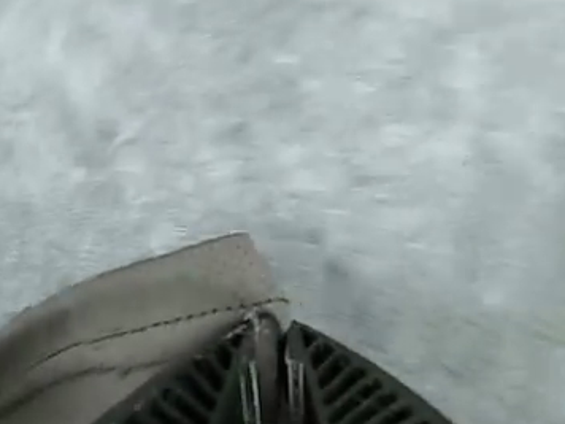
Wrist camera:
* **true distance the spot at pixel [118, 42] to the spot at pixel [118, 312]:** 6 cm
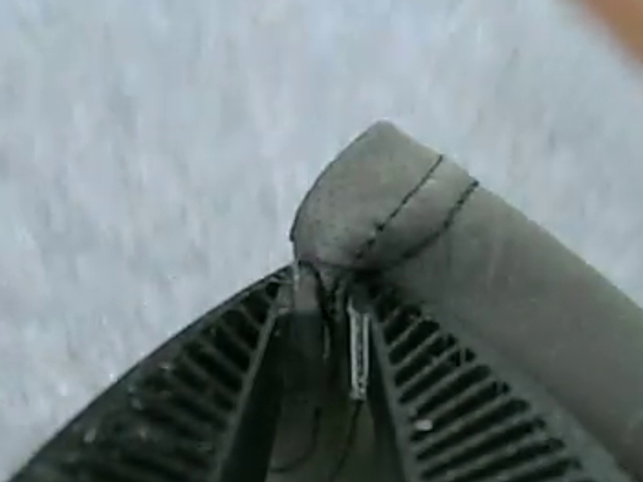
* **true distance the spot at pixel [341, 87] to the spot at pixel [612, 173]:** 15 cm
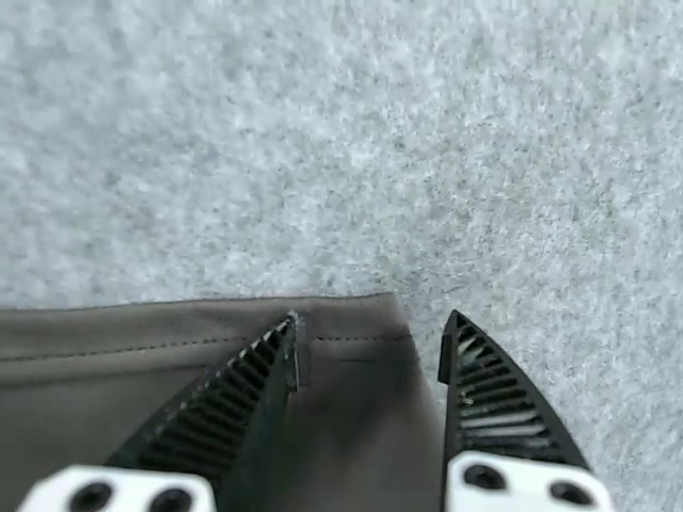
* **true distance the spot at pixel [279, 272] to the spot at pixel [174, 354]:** 3 cm
